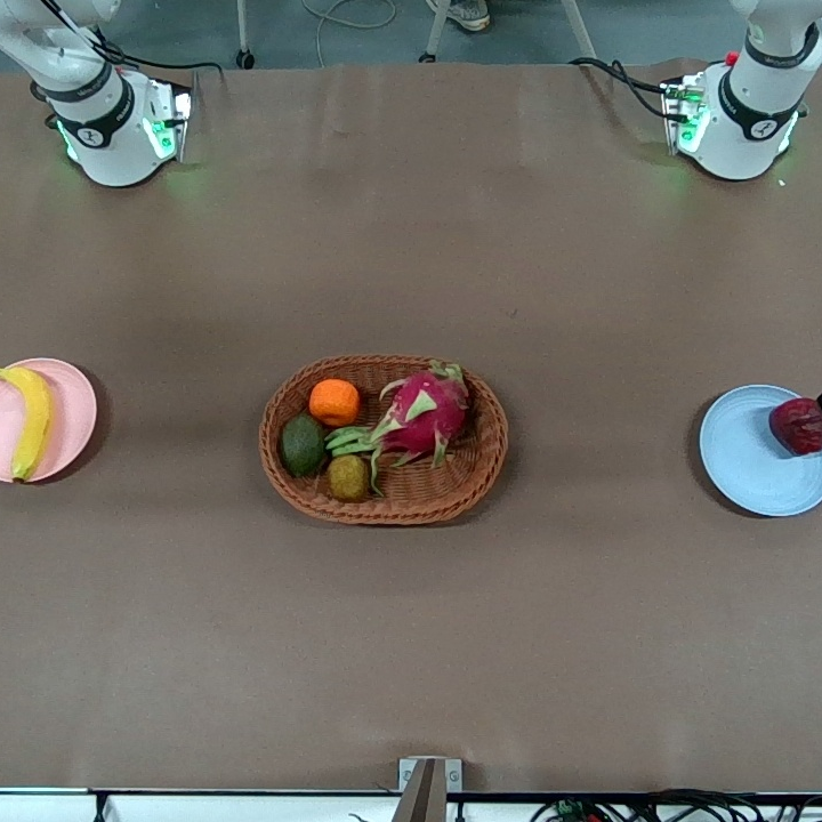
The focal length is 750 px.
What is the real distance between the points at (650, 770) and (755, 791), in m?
0.130
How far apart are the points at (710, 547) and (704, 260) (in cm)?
46.8
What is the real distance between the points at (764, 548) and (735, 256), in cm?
47.4
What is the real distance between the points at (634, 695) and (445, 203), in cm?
80.7
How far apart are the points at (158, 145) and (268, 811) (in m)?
1.048
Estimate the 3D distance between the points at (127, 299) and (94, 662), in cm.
55.8
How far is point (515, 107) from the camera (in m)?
1.329
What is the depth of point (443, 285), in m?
1.215
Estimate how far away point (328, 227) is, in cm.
125.6
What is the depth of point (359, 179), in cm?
128.5
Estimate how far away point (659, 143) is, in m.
1.309
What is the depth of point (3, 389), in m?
1.154
